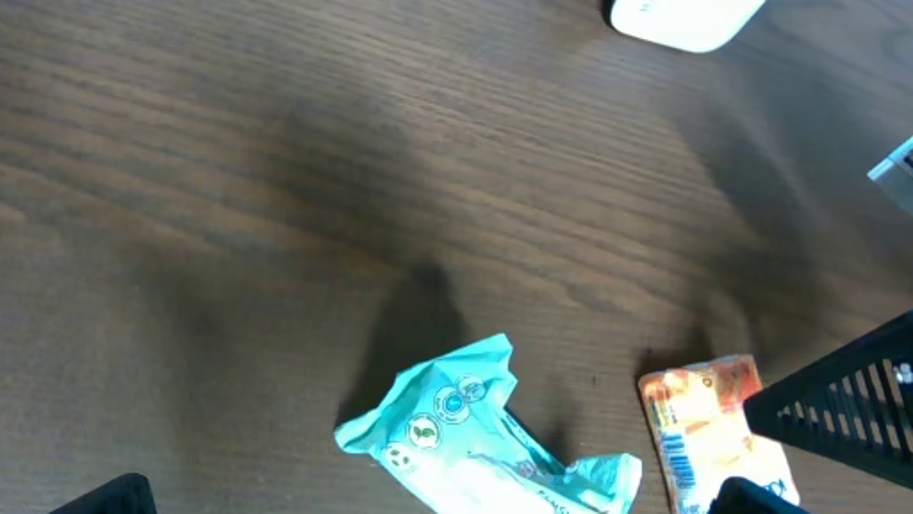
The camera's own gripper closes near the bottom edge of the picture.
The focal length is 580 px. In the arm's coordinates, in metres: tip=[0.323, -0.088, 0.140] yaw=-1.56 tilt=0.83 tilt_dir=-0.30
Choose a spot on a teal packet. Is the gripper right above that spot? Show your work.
Teal packet: pixel (537, 509)
Where the gripper would land: (303, 502)
Offset right in the picture: about 0.079 m
Offset up in the picture: about -0.002 m
Picture right, in the arm's axes = (cos(yaw), sin(yaw)) = (cos(-1.56), sin(-1.56)) = (0.011, -1.000)
Picture up, in the arm's axes = (-sin(yaw), cos(yaw)) = (1.000, 0.011)
Move = offset right * picture right + offset up * picture up = 0.079 * (0.011, -1.000) + (-0.002) * (1.000, 0.011) = (-0.001, -0.079) m
Goal = tip + move = (0.323, -0.088) + (-0.001, -0.079) = (0.322, -0.167) m
Length of the move = sqrt((-0.001)^2 + (-0.079)^2) = 0.079 m
Lined up (within 0.02 m)? 0.079 >= 0.02, so no
